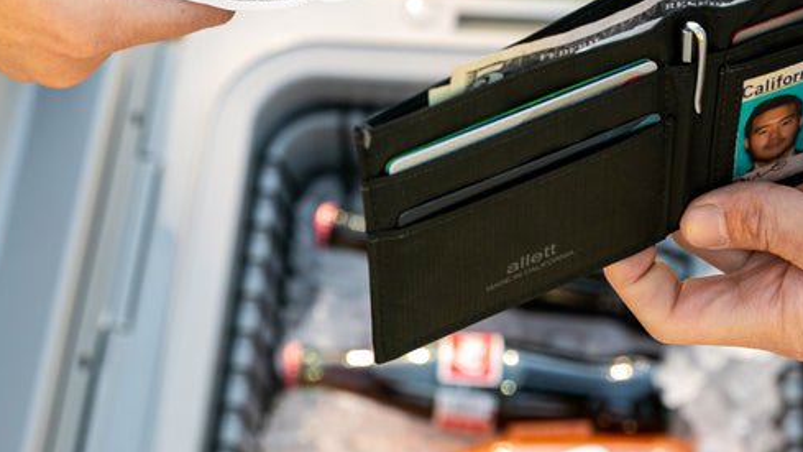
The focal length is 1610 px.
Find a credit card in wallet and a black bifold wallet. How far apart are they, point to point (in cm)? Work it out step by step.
Credit card in wallet: pixel (523, 117), depth ≈ 46.0 cm
Black bifold wallet: pixel (660, 115), depth ≈ 48.0 cm
Offset in the image plane ≈ 4.1 cm
Depth offset = 48.0 - 46.0 = 2.0 cm
Total distance = √(offset in the image plane² + depth offset²) = √(4.1² + 2.0²) = 4.6 cm
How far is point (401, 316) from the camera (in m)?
0.494
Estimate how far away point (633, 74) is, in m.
0.463
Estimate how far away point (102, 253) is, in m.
0.665
